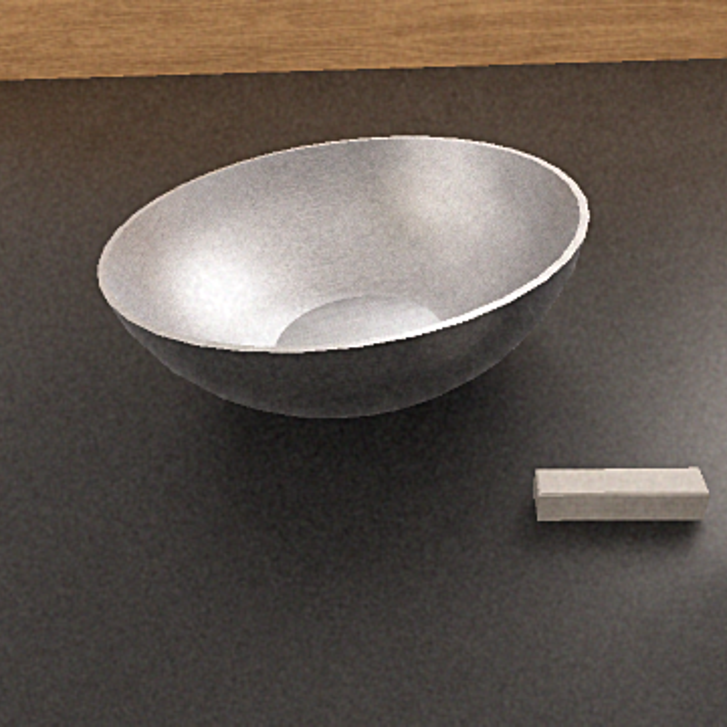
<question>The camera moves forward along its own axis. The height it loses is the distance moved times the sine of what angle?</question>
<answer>36 deg</answer>
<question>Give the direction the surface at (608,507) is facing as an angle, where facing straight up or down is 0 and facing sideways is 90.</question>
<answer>90 deg</answer>
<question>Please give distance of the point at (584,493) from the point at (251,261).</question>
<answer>20 centimetres</answer>
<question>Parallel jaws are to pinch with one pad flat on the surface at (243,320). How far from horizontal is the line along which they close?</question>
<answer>56 deg</answer>
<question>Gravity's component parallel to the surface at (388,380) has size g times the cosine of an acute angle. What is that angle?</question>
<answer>22 deg</answer>
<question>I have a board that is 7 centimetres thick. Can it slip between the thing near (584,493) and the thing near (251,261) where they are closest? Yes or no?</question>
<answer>No</answer>
